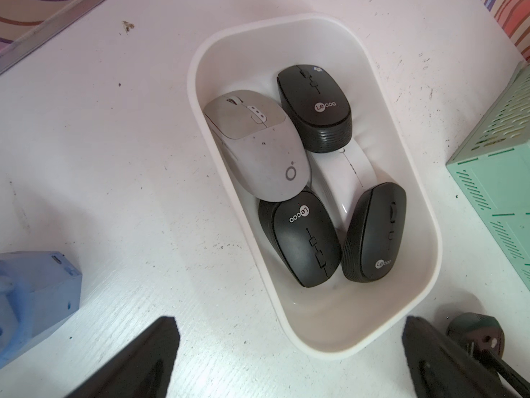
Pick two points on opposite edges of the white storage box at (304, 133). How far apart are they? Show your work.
Physical span ≈ 25.2 cm
Edge pixels: (258, 22), (386, 329)
Span in the image = √((386 - 258)² + (329 - 22)²) = 333 px
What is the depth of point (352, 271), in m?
0.227
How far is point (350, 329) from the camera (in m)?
0.206
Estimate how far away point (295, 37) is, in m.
0.221
